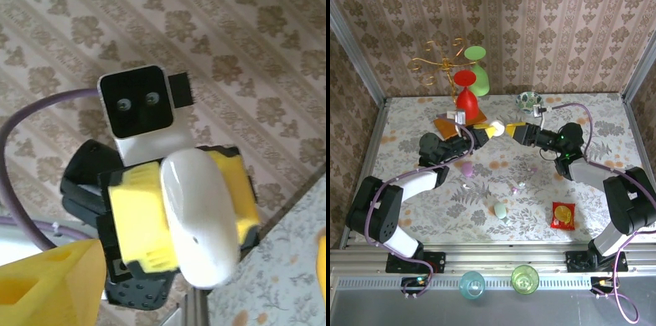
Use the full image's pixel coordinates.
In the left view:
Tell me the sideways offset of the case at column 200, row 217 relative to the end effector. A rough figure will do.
left: 3 millimeters

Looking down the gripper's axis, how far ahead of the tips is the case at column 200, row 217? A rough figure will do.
11 millimeters

